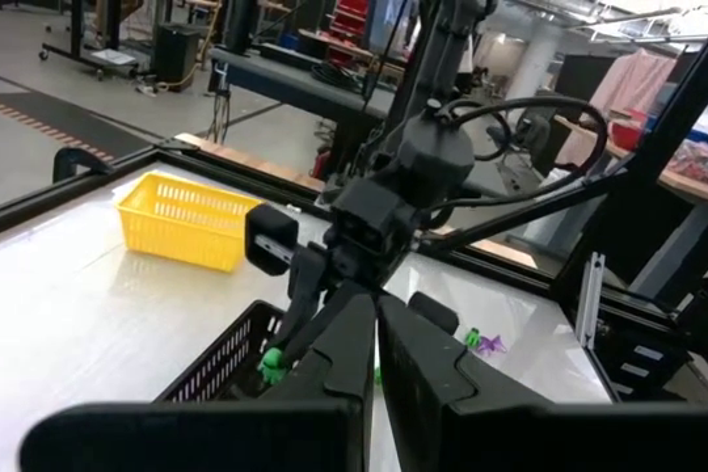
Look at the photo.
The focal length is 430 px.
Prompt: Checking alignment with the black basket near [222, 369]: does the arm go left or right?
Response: Looks like left.

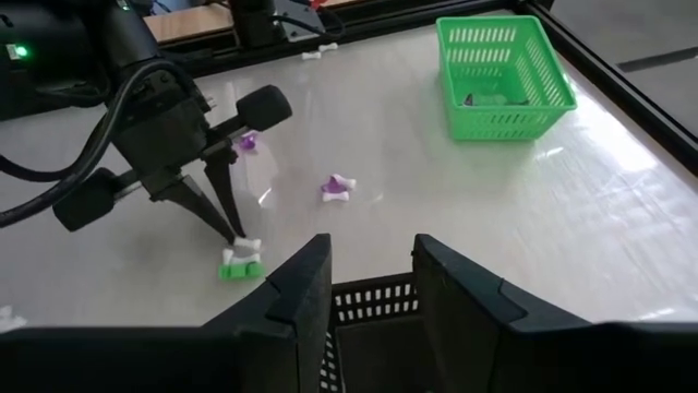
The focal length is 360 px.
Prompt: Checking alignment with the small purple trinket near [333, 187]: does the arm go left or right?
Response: Looks like left.

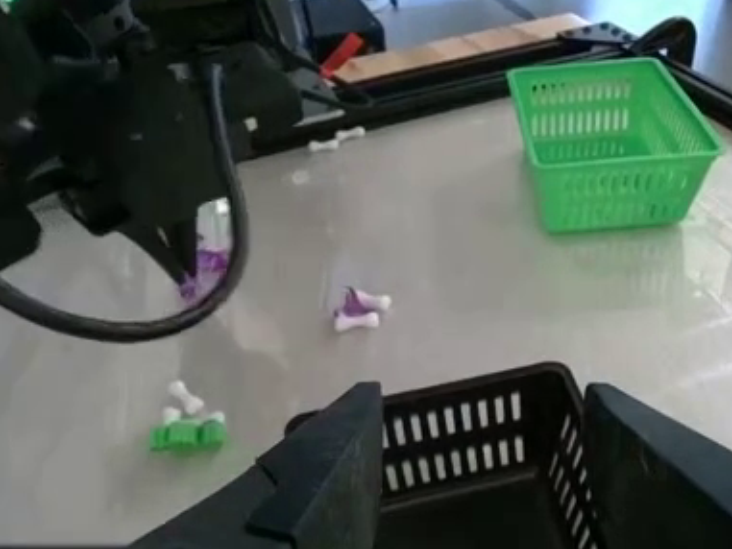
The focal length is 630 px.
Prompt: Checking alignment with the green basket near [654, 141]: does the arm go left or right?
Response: Looks like right.

